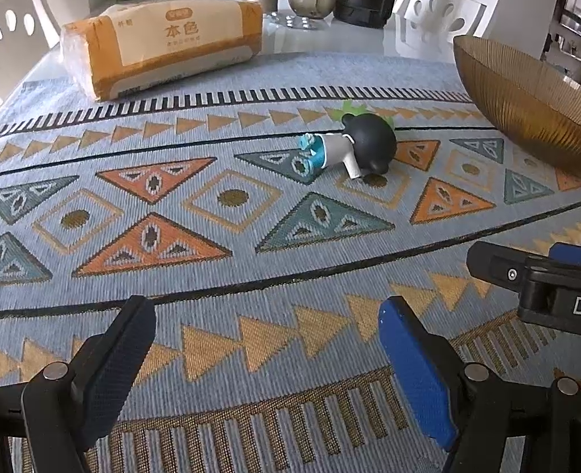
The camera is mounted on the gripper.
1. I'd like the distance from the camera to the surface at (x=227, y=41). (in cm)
It's 31.5 centimetres away.
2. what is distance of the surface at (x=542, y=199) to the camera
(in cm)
Roughly 25.1 centimetres.
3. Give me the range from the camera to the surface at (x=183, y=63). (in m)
It's 0.297 metres away.
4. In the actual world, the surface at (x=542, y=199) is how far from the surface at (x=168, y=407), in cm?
Straight line: 31.5 centimetres.
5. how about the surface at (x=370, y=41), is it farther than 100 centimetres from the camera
Nope.
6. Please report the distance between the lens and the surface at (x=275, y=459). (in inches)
That's 4.5 inches.
